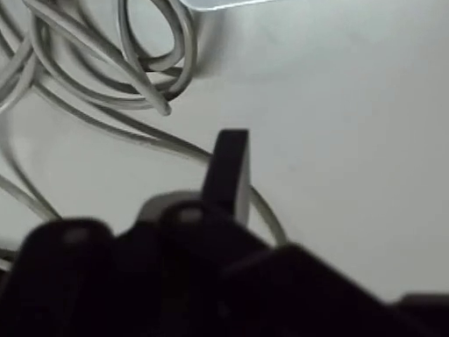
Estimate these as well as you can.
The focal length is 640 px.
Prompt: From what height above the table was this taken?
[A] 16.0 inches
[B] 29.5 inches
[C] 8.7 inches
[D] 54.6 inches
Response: A

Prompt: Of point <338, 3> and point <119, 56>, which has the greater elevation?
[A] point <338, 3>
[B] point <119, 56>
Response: B

